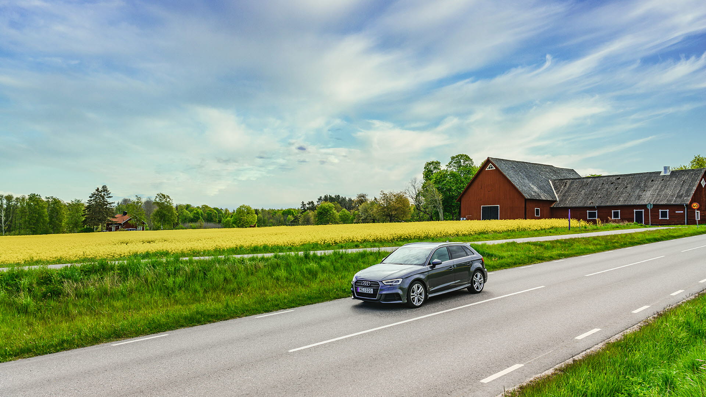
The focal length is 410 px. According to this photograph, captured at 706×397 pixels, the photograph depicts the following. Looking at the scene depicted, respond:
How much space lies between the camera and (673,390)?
443 cm

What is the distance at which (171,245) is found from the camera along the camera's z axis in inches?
1191

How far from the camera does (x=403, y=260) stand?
11180 millimetres

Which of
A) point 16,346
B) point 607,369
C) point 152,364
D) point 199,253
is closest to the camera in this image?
point 607,369

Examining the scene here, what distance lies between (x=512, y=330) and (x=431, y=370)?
2743 mm

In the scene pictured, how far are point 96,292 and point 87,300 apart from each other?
57cm

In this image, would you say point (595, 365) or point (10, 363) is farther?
point (10, 363)

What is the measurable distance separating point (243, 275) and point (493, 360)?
10.1 meters

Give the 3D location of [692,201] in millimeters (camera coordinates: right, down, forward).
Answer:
(40280, 327, 48031)

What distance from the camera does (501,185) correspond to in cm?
5378

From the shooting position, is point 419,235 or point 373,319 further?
point 419,235

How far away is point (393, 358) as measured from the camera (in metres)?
6.33

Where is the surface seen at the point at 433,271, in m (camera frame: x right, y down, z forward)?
(2.12, 1.93, 10.70)

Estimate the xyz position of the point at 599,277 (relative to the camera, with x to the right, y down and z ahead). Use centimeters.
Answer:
(831, 268, 1369)

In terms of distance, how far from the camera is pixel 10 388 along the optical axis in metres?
5.90

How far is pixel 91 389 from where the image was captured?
5633 millimetres

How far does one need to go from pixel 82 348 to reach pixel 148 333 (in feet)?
4.02

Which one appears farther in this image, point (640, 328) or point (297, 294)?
point (297, 294)

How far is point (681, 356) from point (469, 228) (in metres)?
32.0

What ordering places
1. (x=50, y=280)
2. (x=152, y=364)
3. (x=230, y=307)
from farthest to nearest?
(x=50, y=280), (x=230, y=307), (x=152, y=364)

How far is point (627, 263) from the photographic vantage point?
17.0m

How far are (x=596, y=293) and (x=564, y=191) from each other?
52669mm

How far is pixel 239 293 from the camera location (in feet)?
41.7
